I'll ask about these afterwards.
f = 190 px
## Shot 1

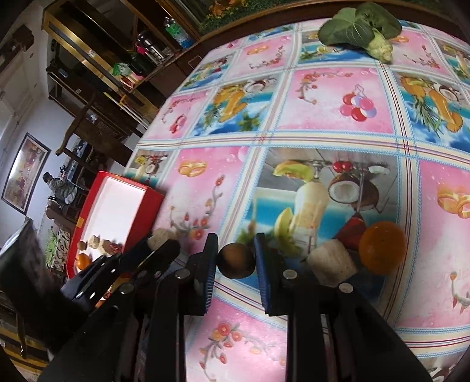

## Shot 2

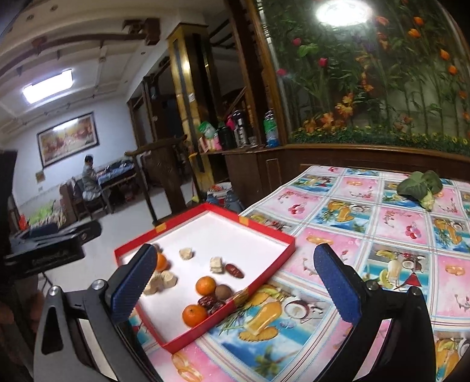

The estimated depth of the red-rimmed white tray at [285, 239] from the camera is 12 inches.
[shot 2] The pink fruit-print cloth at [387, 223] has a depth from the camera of 11 inches.
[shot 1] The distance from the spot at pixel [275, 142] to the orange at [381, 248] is 5 inches.
